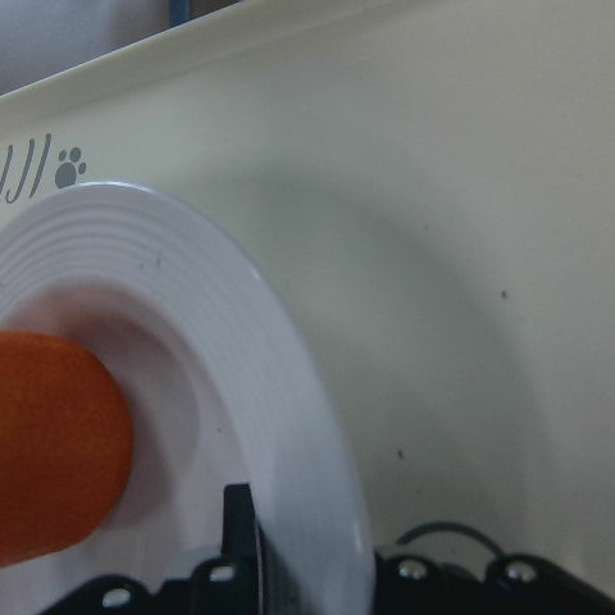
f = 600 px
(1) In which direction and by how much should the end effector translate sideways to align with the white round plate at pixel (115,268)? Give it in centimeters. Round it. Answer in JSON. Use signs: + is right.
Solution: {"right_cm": -4}
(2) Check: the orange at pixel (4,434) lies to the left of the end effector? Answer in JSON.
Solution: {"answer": true}
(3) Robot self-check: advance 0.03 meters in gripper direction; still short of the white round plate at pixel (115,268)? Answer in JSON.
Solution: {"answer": false}
